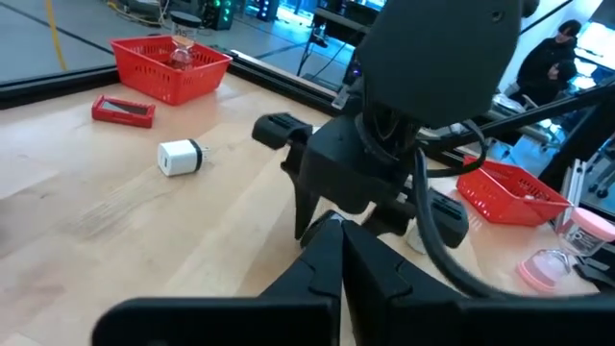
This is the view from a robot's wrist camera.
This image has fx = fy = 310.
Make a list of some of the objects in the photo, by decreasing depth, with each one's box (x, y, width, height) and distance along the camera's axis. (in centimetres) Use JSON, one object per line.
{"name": "red plastic basket", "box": [456, 161, 115, 65], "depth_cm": 45.0}
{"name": "red plastic basket", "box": [111, 36, 120, 70], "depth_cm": 41.2}
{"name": "clear pink-lidded jar", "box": [516, 250, 55, 44], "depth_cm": 35.8}
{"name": "small red box", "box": [92, 95, 64, 33], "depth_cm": 35.2}
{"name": "clear pink-lidded jar", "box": [556, 208, 59, 49], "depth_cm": 32.6}
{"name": "white power adapter", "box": [158, 139, 51, 38], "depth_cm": 30.8}

